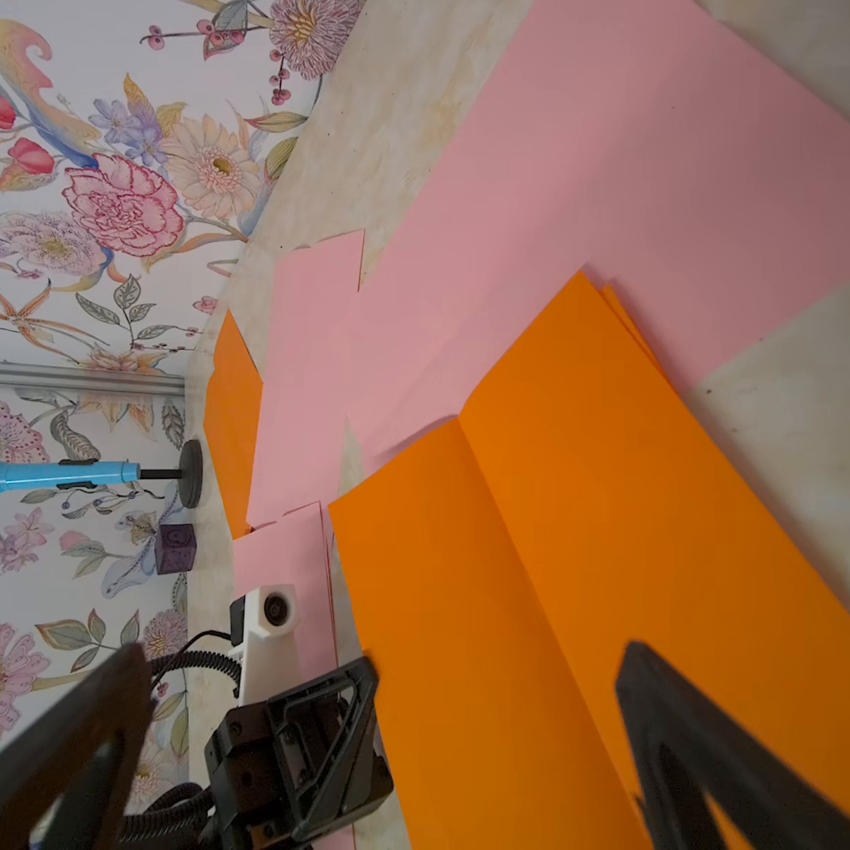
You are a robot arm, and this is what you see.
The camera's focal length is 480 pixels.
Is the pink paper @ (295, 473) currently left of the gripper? Yes
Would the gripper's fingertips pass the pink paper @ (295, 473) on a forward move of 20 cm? No
